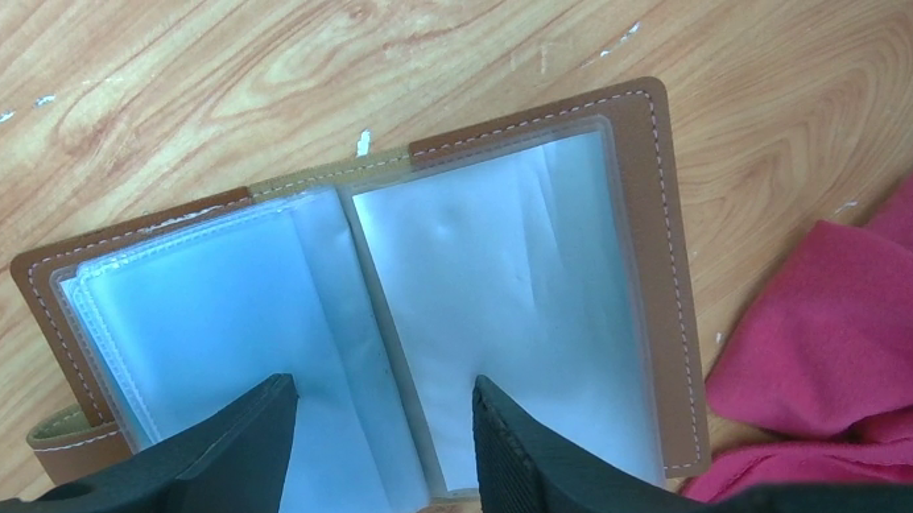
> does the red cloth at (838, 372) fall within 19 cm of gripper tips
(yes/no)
yes
